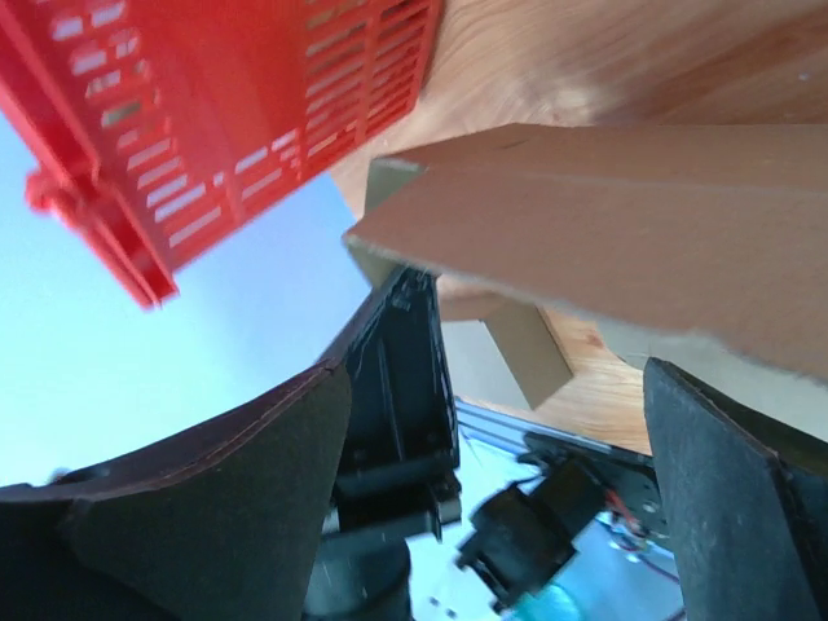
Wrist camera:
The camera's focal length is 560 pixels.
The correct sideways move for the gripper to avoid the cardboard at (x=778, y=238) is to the left.
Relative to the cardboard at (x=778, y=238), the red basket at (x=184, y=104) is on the left in the image.
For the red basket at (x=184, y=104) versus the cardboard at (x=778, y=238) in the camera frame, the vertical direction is up.
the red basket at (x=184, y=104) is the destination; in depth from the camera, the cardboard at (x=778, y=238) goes farther
